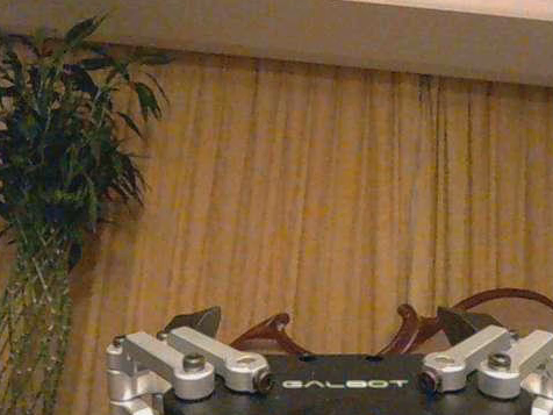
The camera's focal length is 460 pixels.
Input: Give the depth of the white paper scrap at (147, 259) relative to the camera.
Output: White paper scrap not visible.
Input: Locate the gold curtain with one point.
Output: (399, 227)
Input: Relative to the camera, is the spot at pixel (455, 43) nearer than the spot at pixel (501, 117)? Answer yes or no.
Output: Yes.
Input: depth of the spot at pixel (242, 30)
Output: 2.4m.
